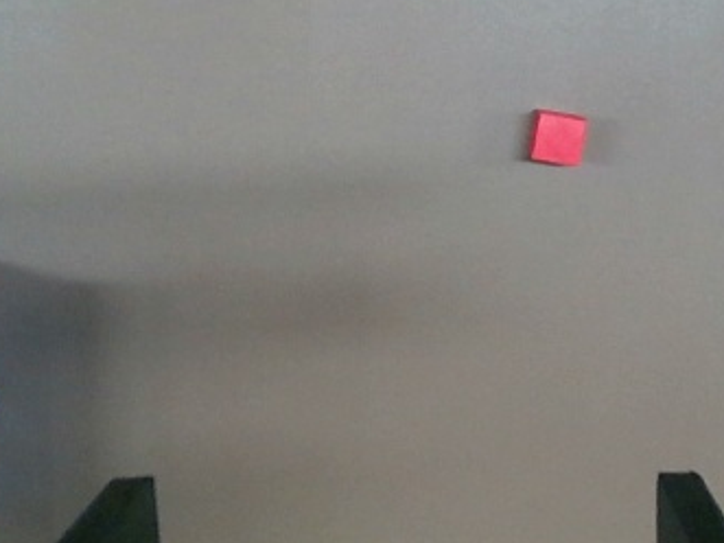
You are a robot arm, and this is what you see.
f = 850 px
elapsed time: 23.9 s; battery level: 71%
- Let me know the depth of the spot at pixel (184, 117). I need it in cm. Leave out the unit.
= 65.8
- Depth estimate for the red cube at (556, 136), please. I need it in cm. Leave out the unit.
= 60.2
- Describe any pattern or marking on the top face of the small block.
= Its top face looks plain, with no visible pattern or marking.
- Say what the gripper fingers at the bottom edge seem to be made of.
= They seem to be made of dark plastic or rubber, though it's hard to be certain.
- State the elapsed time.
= 23.9 s
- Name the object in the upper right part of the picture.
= A small red cube
